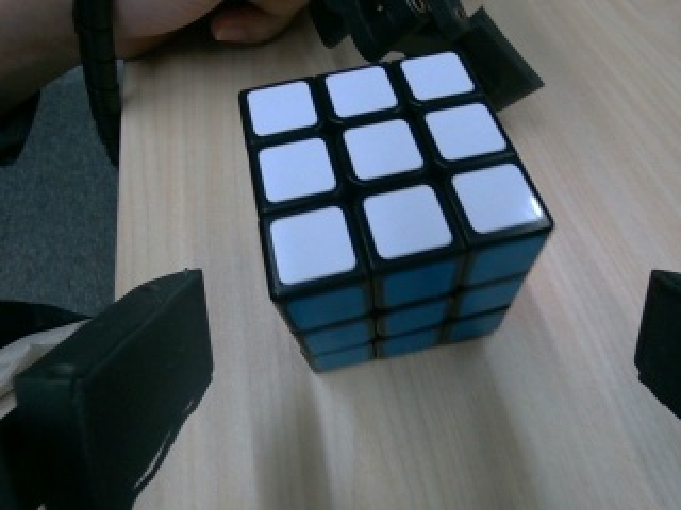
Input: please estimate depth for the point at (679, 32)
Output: 19.0 cm from the camera.
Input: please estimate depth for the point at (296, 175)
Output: 9.6 cm from the camera.
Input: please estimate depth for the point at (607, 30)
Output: 19.5 cm from the camera.
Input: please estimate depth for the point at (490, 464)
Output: 11.8 cm from the camera.
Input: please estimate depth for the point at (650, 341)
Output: 8.3 cm from the camera.
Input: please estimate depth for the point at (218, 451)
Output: 12.7 cm from the camera.
